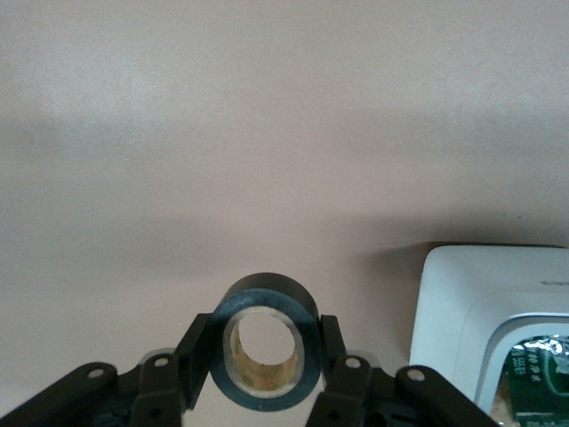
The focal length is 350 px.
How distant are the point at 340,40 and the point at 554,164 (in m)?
0.191

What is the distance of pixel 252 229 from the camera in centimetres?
29.1

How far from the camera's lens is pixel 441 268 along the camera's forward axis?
0.257 meters

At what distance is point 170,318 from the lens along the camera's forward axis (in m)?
0.320

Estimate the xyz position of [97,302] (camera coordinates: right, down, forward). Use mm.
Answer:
(-177, 80, 318)

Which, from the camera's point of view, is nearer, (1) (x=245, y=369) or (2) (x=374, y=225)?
(1) (x=245, y=369)

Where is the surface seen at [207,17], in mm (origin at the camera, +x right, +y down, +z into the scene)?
(-57, -143, 245)

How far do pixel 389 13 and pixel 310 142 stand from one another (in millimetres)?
105

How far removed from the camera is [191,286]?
30.9cm

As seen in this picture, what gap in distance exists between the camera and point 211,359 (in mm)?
148

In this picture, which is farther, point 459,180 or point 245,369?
point 459,180

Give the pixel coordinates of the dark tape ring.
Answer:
[265,289]

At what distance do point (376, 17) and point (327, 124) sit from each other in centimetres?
8.1

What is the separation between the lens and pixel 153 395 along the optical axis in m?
0.092

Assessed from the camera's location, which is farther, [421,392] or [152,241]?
[152,241]

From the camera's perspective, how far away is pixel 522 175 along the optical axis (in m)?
0.269

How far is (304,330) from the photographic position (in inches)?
5.63

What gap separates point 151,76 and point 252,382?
0.225m
